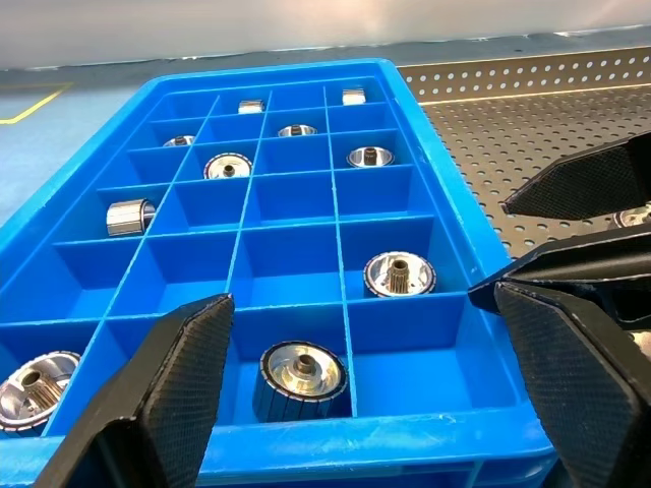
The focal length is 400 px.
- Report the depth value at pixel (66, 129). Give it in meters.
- Roughly 0.442 m
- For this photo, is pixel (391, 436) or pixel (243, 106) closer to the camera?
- Pixel (391, 436)
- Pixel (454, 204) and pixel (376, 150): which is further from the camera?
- Pixel (376, 150)
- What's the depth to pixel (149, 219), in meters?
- Roughly 0.232 m
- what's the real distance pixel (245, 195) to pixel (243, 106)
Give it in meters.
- Roughly 0.133 m
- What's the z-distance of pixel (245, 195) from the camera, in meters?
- Roughly 0.249 m
